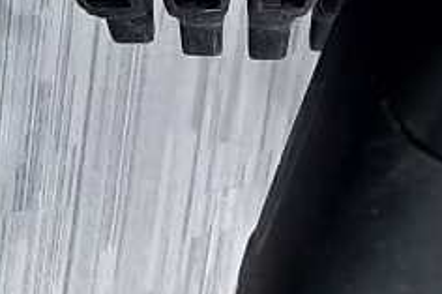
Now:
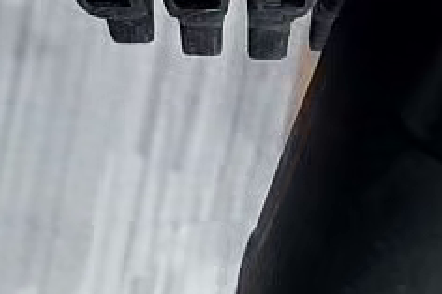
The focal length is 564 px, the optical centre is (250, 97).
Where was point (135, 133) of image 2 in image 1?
[190, 110]
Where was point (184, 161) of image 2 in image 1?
[230, 133]
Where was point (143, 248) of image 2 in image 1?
[198, 211]
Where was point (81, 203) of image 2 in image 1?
[148, 174]
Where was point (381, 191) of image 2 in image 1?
on the gripper
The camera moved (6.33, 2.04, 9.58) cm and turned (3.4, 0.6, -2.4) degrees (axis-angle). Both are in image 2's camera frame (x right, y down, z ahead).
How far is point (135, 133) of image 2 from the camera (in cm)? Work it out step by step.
Same point in image 1: (190, 110)
Lens distortion: small
Without the rotation = (190, 110) rotated by (-3.4, -0.6, 2.4) degrees = (183, 141)
Parallax in x = 183 - 135 = 48 px
Pixels from centre = 183 - 250 = -67 px
Depth = (focal length * move right - pixels from centre * move ahead) / parallax = (564 * 6.33 - (-67) * 9.58) / 48 = (3570.12 - (-641.86)) / 48 = 4211.98 / 48 = 87.7 cm
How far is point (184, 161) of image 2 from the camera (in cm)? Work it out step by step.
Same point in image 1: (230, 133)
Lens distortion: small
Without the rotation = (230, 133) rotated by (-3.4, -0.6, 2.4) degrees = (222, 166)
Parallax in x = 222 - 184 = 38 px
Pixels from centre = 222 - 250 = -28 px
Depth = (focal length * move right - pixels from centre * move ahead) / parallax = (564 * 6.33 - (-28) * 9.58) / 38 = (3570.12 - (-268.24)) / 38 = 3838.36 / 38 = 101.0 cm
